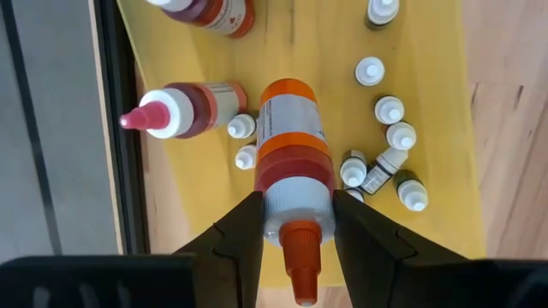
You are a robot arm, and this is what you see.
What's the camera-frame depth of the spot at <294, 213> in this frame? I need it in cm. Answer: 9.0
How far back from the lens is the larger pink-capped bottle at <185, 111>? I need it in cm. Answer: 15.5
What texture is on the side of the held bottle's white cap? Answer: Ridged
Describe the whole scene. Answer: A black gripper holds a bottle with an orange nozzle and a white cap above a yellow board. Several small white-capped bottles and a larger bottle with a pink tip are on the board, with another bottle partly visible at the top. A wood-look surface lies beneath the board, and a grey panel with a black edge is on the left.
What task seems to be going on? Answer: Picking up a bottle
